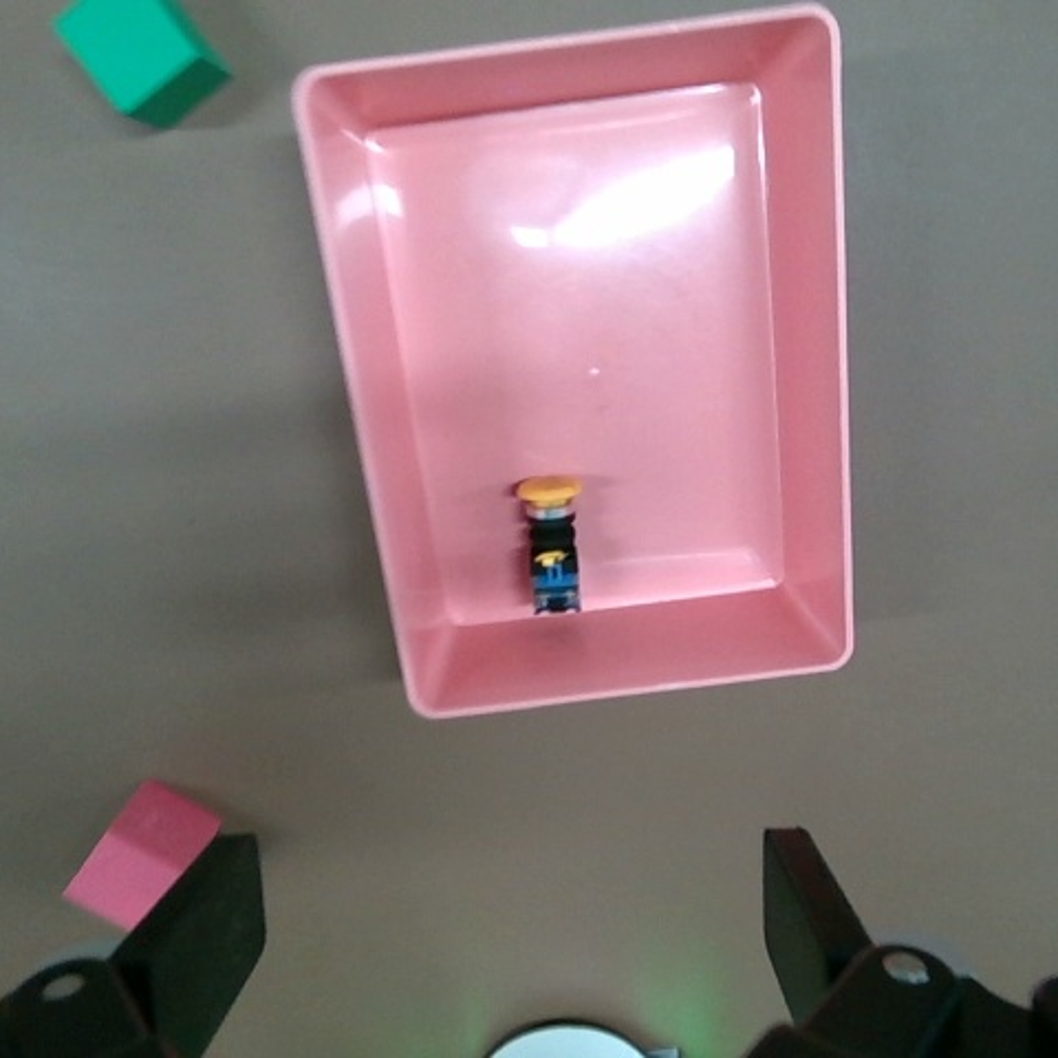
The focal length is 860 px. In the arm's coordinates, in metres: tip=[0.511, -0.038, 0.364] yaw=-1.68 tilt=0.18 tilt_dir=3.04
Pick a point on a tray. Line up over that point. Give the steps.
Tray: at (362, 397)
Going straight down, the gripper lands at: (544, 453)
Offset right in the picture ≈ -0.087 m
Offset up in the picture ≈ 0.048 m
Picture right, in the arm's axes = (cos(yaw), sin(yaw)) = (cos(-1.68), sin(-1.68)) = (-0.109, -0.994)
Picture up, in the arm's axes = (-sin(yaw), cos(yaw)) = (0.994, -0.109)
Move = offset right * picture right + offset up * picture up = -0.087 * (-0.109, -0.994) + 0.048 * (0.994, -0.109) = (0.057, 0.081) m
Target = tip + move = (0.511, -0.038) + (0.057, 0.081) = (0.568, 0.043) m
Distance to move = sqrt(0.057^2 + 0.081^2) = 0.099 m
Already lined up (within 0.02 m)? 0.099 >= 0.02, so no
